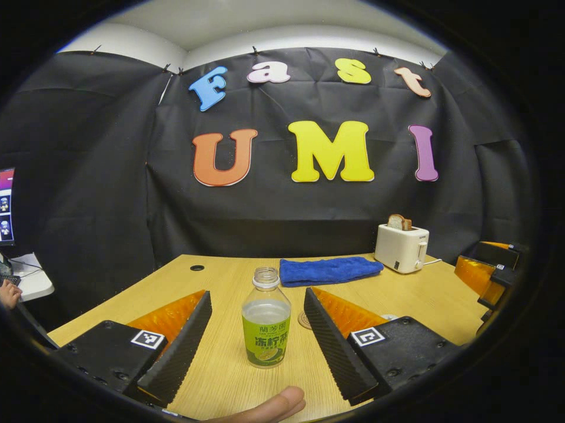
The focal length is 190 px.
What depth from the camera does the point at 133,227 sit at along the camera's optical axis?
634 millimetres

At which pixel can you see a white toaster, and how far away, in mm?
(401, 249), 527 mm

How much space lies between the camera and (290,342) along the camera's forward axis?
0.791ft

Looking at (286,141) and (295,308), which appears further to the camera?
(286,141)

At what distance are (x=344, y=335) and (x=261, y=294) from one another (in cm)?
10.8

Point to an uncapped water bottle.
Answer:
[265,322]

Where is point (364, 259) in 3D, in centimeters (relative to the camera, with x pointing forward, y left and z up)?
(60.7, -29.7, -18.9)

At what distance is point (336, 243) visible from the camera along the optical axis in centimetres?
73.0

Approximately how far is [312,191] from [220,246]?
0.454 meters

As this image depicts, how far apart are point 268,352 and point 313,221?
579 millimetres

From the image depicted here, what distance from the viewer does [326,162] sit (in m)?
0.704

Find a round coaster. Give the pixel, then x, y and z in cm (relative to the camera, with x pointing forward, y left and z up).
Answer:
[302, 321], at (30.5, -4.6, -23.8)

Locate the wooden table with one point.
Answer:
[409,299]

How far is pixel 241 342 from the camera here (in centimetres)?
23.7

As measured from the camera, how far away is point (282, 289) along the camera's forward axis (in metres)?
0.442

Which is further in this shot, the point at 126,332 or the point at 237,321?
the point at 237,321

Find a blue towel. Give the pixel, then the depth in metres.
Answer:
(331, 269), 0.528 metres

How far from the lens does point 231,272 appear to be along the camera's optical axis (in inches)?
21.62

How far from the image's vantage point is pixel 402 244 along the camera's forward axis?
20.65 inches

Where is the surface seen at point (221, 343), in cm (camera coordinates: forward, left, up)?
(22.6, 9.0, -24.9)

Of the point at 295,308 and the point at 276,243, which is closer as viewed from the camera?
the point at 295,308

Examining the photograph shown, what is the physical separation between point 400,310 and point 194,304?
0.433 meters
